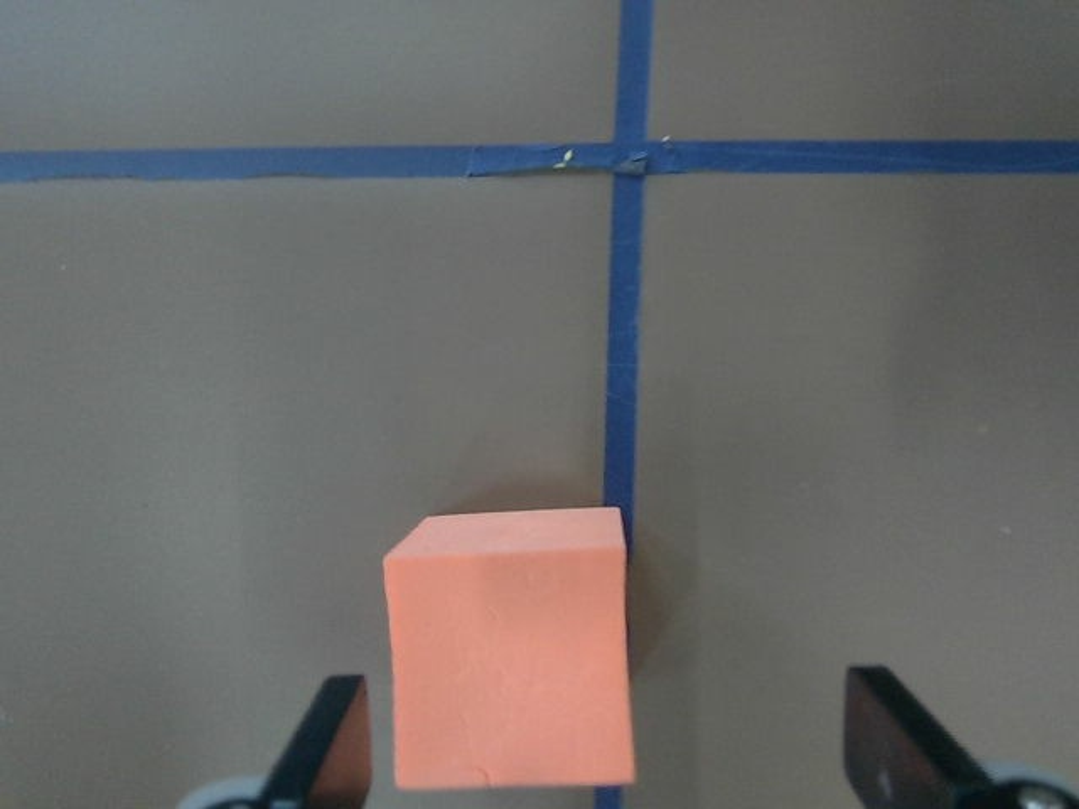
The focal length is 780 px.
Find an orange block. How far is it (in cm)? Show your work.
Position in the image: (508, 602)
Endpoints: (393, 655), (625, 645)
Size in pixels = √((625 - 393)² + (655 - 645)²) = 232 px
True size ≈ 5.7 cm
Depth = focal length · true size / size in pixels = 780 · 5.7 / 232 = 19.2 cm
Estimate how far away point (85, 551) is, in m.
0.260
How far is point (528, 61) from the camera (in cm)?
24.1
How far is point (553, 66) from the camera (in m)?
0.240
